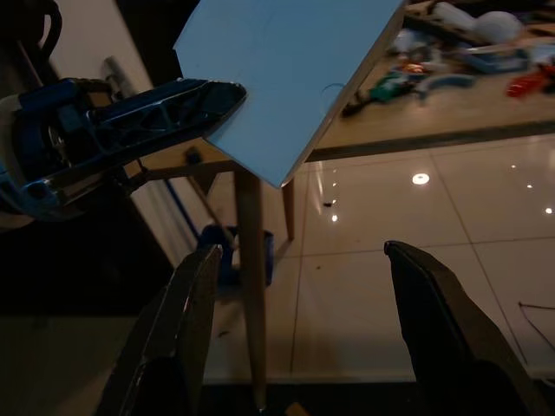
(1) Checking: how far is the point at 240,14 from my camera right now? Reply in plain English.
Solution: Maybe 19.1 cm.
(2) For this photo, is the point at 294,50 or the point at 146,368 closer to the camera? Reply in plain English.
Solution: The point at 146,368 is closer to the camera.
(3) Under 60 cm from the camera, the point at 495,280?
Solution: No
(4) Please identify which of the point at 283,34 and the point at 143,317 is nearest the camera. Reply in plain English.
Solution: I'd say the point at 143,317.
(5) Estimate the distance from the camera to the point at 229,68. Reply in plain English.
Solution: Estimated at 18.8 cm.
(6) If you stretched a string from the point at 146,368 straight to the point at 229,68, how long would it be? Reply in plain English.
Solution: The distance is about 16.1 cm.
